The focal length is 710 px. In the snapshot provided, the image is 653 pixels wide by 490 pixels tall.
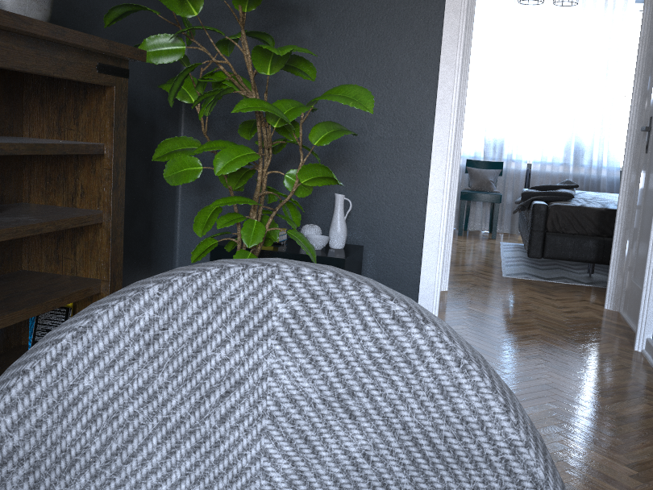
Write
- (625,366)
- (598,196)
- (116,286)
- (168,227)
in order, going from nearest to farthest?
(116,286), (625,366), (168,227), (598,196)

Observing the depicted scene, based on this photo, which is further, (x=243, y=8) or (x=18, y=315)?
(x=243, y=8)

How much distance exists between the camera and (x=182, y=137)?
291 centimetres

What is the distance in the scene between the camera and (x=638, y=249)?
409 cm

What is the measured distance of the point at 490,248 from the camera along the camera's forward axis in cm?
671

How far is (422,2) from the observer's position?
3508 millimetres

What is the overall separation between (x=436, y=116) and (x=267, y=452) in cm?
310

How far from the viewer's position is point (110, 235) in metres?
2.44

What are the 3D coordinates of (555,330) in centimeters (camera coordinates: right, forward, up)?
(121, 376, -45)

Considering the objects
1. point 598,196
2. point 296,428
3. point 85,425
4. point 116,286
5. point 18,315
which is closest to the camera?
point 85,425

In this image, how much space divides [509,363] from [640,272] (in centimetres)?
131

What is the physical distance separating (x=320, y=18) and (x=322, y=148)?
654mm

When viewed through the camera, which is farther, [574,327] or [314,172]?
[574,327]

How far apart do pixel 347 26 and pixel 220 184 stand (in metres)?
1.06

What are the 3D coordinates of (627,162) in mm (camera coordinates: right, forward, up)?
(1801, 4249, 494)

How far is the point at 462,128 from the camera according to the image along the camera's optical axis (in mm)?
4456

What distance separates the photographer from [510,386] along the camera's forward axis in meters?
2.82

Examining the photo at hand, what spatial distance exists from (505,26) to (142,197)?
550 cm

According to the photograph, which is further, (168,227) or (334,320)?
(168,227)

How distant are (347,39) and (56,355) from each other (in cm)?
329

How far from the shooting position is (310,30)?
12.0ft

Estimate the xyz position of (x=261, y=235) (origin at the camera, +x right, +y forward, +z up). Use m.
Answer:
(-0.23, 2.59, 0.03)

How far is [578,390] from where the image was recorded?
283cm
